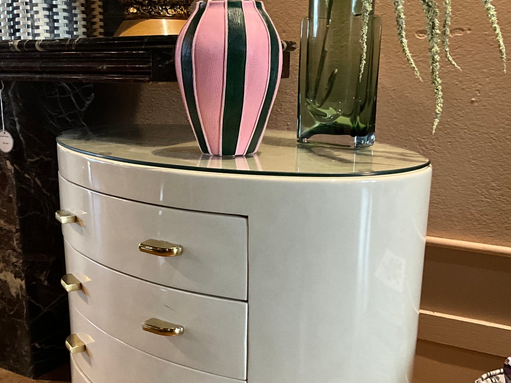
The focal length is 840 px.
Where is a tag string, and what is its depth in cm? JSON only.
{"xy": [2, 105], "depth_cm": 174.2}
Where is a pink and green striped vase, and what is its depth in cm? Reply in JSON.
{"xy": [229, 74], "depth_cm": 123.9}
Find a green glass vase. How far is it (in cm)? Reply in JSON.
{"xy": [338, 47], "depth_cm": 135.9}
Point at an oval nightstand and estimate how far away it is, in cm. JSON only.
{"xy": [257, 319], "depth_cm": 119.8}
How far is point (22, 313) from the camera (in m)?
1.85
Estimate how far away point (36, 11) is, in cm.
170.7
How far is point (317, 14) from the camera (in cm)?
136.8
